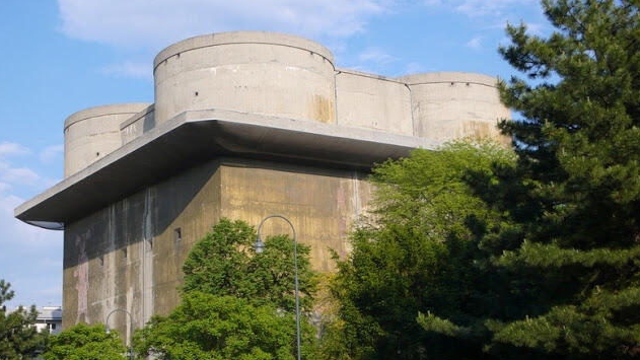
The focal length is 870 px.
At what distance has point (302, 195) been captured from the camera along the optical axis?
4853 centimetres

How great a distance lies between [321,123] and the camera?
47.5 m

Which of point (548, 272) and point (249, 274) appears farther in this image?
point (249, 274)

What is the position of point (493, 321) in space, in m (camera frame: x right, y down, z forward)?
(4.37, 3.58, 21.90)

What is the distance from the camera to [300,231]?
47625mm

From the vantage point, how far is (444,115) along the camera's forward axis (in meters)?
60.6

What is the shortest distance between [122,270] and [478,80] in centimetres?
2758

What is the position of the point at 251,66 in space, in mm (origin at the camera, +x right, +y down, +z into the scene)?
(-3907, -6436, 49261)

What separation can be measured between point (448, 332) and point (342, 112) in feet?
108

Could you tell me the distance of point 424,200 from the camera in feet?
144

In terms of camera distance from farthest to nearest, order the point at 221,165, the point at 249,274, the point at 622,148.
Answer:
the point at 221,165 → the point at 249,274 → the point at 622,148

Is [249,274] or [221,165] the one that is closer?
[249,274]

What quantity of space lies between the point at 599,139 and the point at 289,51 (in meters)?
31.9

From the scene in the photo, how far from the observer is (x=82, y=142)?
65095 millimetres

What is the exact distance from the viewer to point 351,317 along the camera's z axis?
99.0 ft

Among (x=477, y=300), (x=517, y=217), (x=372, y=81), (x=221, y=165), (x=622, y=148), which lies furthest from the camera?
(x=372, y=81)

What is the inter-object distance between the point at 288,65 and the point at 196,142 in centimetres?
759

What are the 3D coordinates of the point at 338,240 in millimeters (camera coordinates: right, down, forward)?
(1034, 3447, 49246)

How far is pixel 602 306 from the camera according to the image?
19284 mm

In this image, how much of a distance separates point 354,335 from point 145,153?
2297 centimetres

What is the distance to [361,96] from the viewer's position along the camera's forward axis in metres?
57.1

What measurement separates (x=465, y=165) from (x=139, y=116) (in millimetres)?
26762
